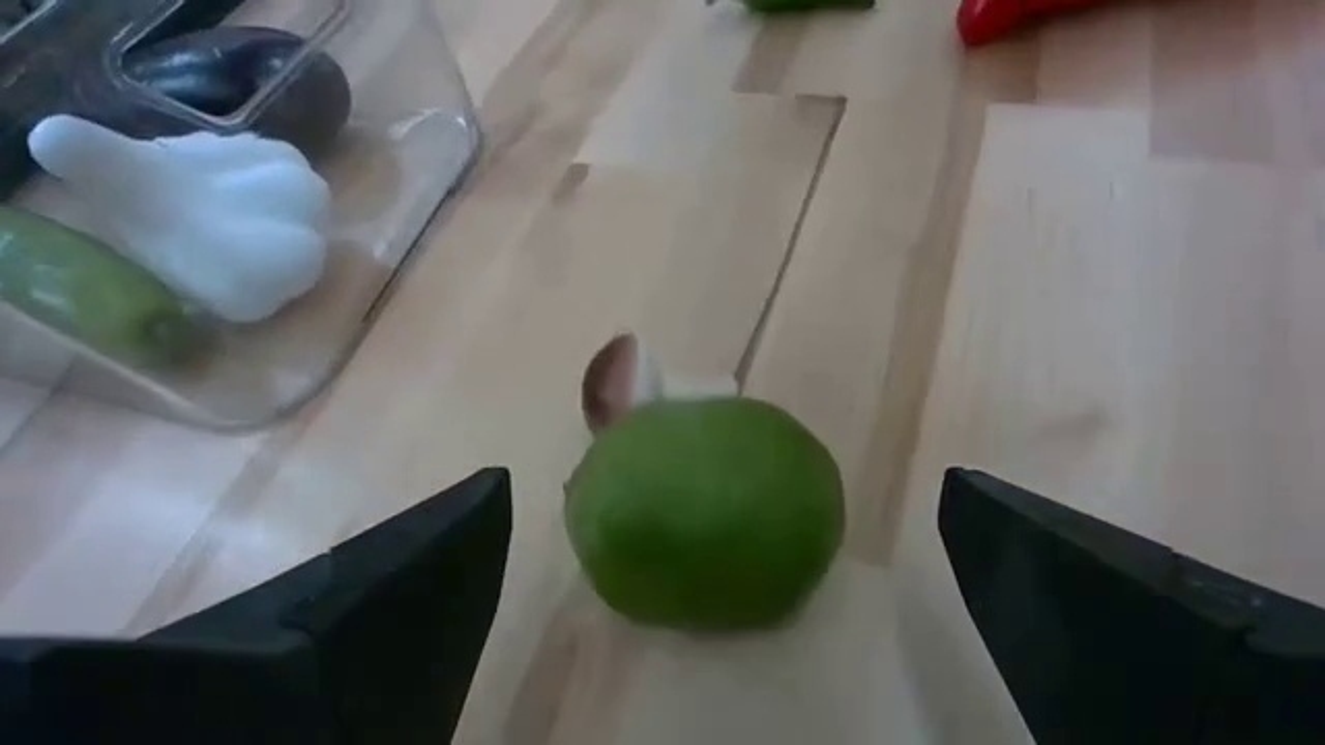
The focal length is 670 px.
(1) A rangefinder aimed at the round green fruit located at <707, 514> accidentally measured the knobbly white garlic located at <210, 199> instead. Is the resulting reading for the round green fruit located at <707, 514> too high or too low?
A) too low
B) too high
Solution: B
(2) If depth is the z coordinate along the optical axis, pointing away from the lens, is the depth of the round green fruit located at <707, 514> higher than that of the knobbly white garlic?
A) no
B) yes
Solution: A
(3) If the robot must leave behind whichever item appears nearer the bottom of the photo, which of the green pepper located at <71, 282> or the round green fruit located at <707, 514> does it take?
A) the round green fruit
B) the green pepper
Solution: B
(4) If a visual-servo error is the knobbly white garlic's pixel position minus the round green fruit located at <707, 514>'s, does the x part of that error point right or left?
A) left
B) right
Solution: A
(5) If a crop box centered on the round green fruit located at <707, 514> were slid until it was centered on the knobbly white garlic, would it slide left or right?
A) right
B) left
Solution: B
(6) Zoomed in at the top of this image and scrolling down, which of the green pepper located at <71, 282> or the round green fruit located at <707, 514> comes into view first?
A) the round green fruit
B) the green pepper
Solution: B
